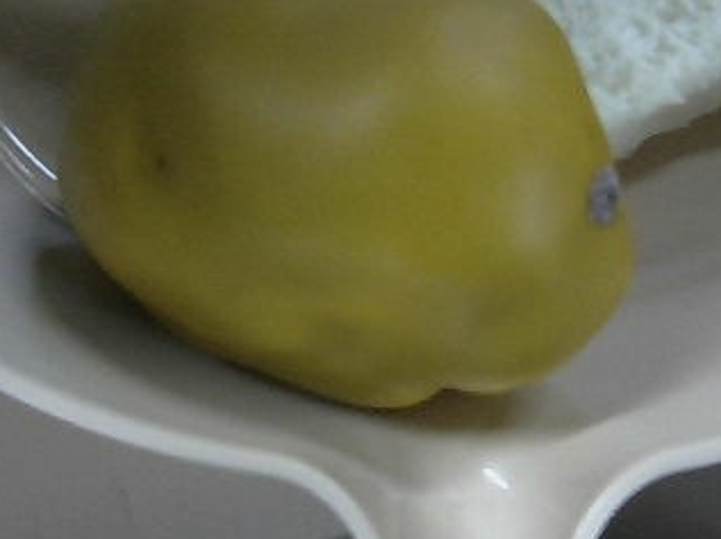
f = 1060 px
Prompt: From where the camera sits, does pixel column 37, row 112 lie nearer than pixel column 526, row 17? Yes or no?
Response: no

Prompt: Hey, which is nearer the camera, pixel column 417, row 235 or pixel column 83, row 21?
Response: pixel column 417, row 235

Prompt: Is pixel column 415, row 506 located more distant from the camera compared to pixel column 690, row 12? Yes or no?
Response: no

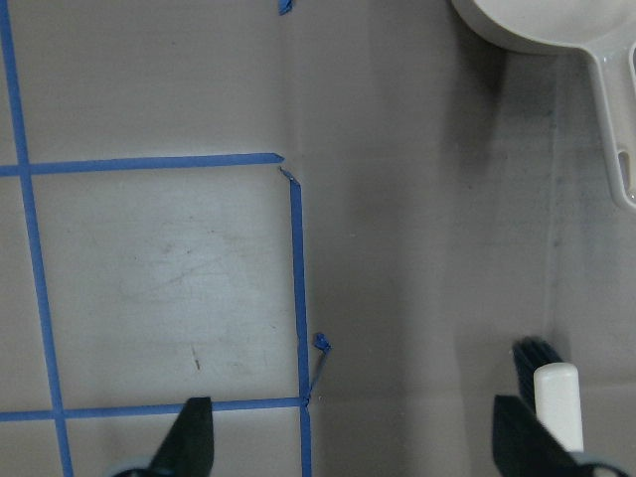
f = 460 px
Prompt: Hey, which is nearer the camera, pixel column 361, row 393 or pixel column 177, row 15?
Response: pixel column 177, row 15

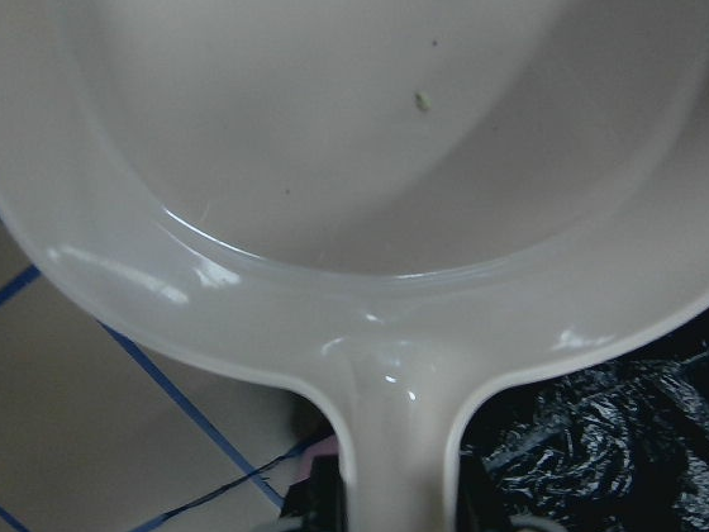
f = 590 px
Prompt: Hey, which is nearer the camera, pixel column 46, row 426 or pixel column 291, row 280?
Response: pixel column 291, row 280

